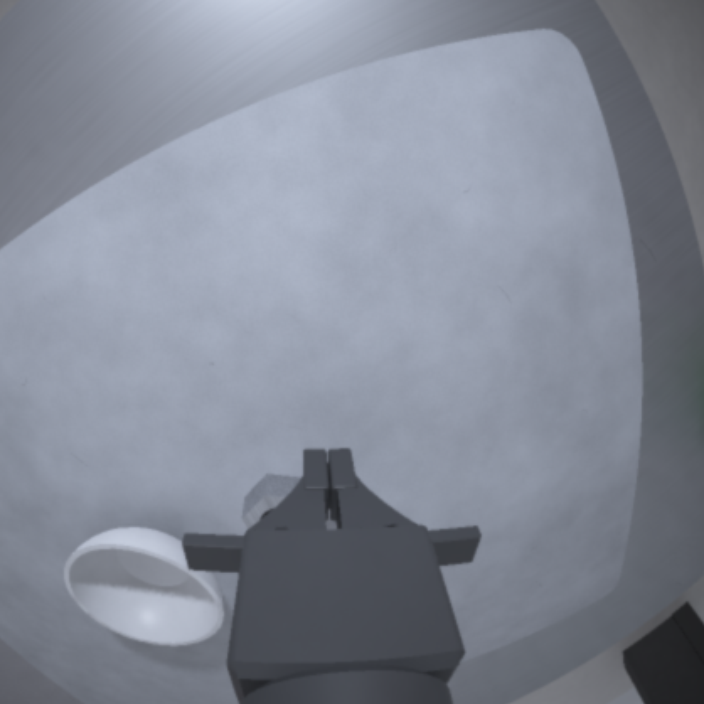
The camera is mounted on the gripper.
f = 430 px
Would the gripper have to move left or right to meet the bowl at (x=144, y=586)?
left
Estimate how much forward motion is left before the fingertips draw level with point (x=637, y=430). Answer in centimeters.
2 cm
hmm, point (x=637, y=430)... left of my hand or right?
right
